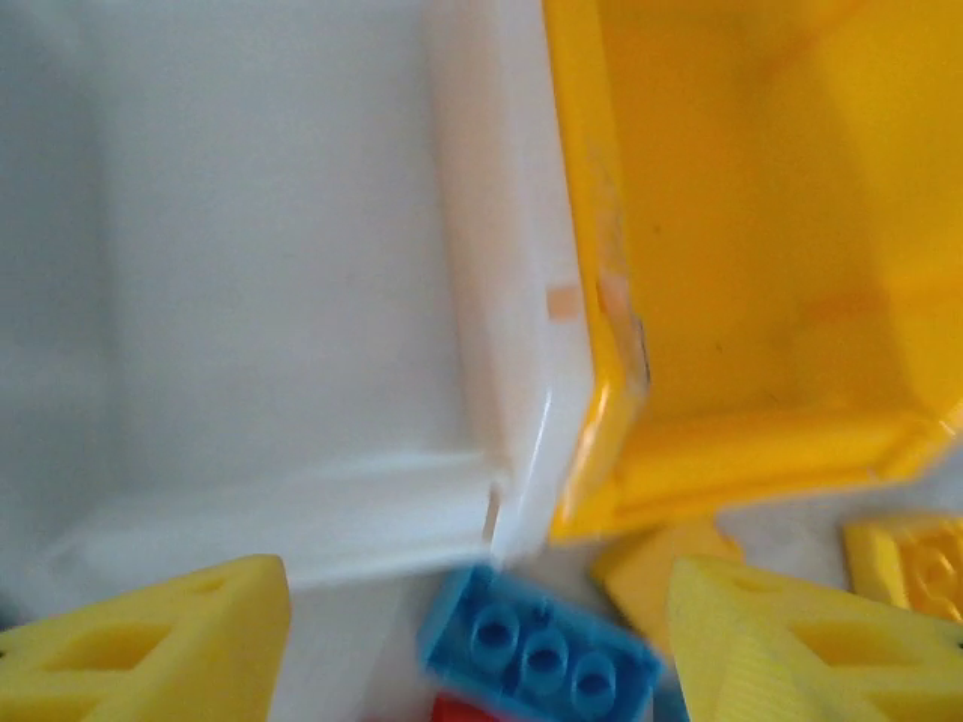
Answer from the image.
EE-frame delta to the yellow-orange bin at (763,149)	Right: 105 millimetres, up: 49 millimetres, forward: 156 millimetres
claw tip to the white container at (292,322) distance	114 millimetres
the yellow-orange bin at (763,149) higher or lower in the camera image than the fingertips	Higher
